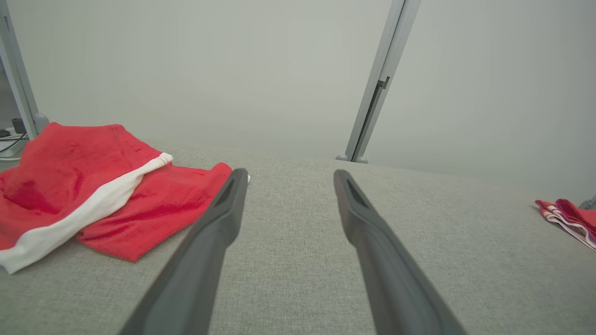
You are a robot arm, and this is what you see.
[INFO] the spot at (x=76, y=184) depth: 21.8 centimeters
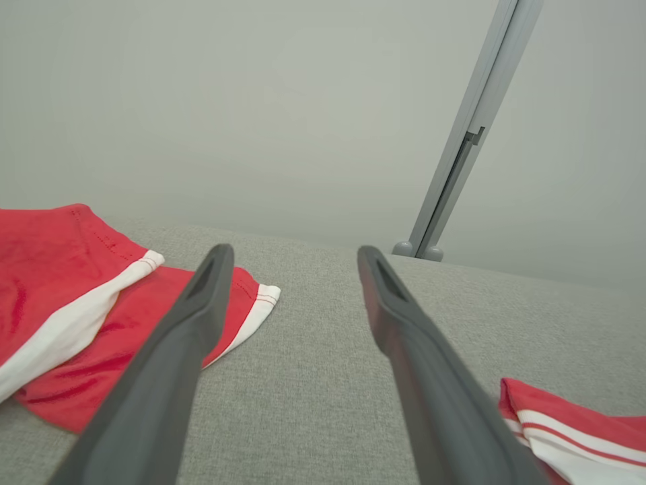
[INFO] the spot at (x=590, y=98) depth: 59.0 centimeters
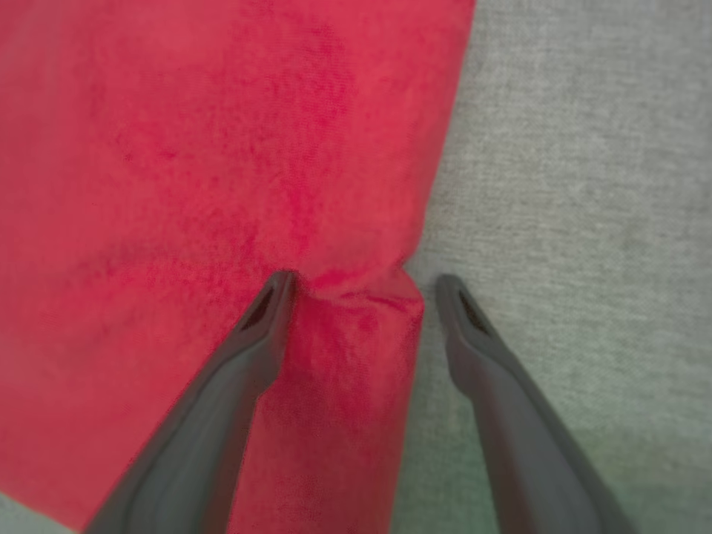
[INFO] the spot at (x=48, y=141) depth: 12.7 centimeters
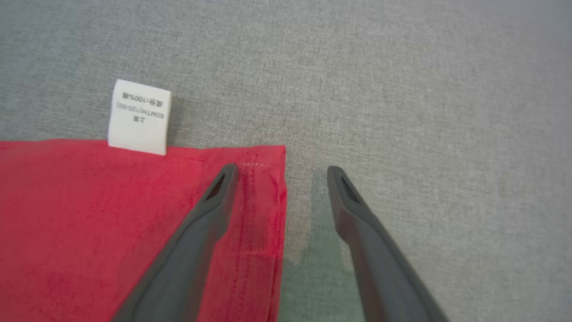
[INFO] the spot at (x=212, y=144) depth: 11.6 centimeters
